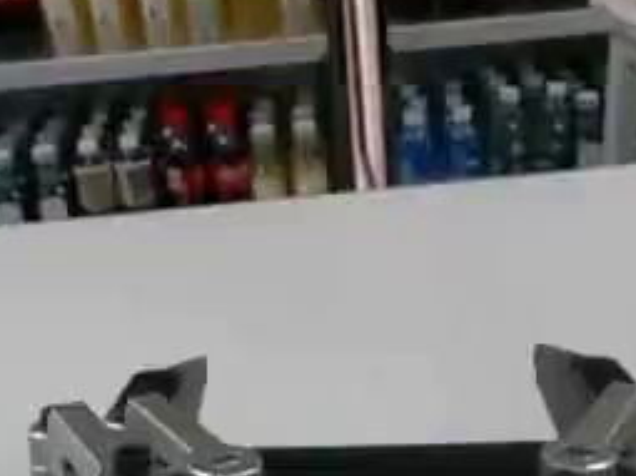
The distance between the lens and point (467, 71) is 1500 mm.
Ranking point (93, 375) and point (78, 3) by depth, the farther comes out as point (78, 3).
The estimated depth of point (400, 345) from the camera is 434 mm.
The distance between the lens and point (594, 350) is 416 mm.
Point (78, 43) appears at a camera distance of 1293 mm.
